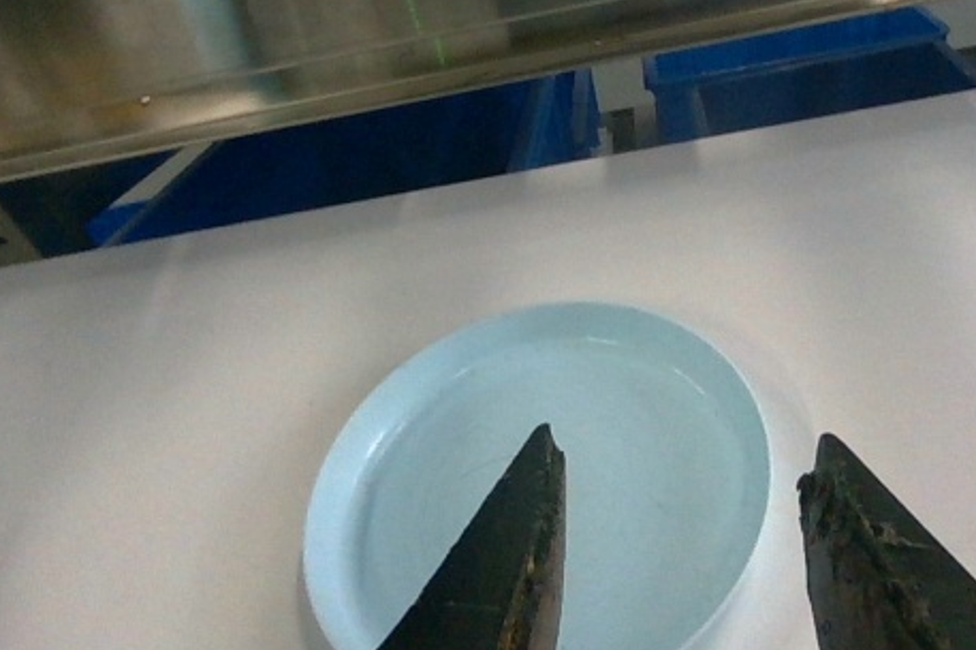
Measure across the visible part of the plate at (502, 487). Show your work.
Physical size ≈ 18.2 cm
Opposite edges: (322, 474), (765, 507)
Size in the image = √((765 - 322)² + (507 - 474)²) = 444 px
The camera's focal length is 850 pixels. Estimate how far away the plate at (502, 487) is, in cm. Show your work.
Distance = focal length × physical size / size in the image = 850 × 18.2 / 444 = 34.8 cm
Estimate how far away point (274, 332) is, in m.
0.471
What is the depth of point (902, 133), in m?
0.503
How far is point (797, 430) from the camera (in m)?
0.349
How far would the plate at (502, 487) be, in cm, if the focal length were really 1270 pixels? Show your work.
Distance = focal length × physical size / size in the image = 1270 × 18.2 / 444 = 52.1 cm
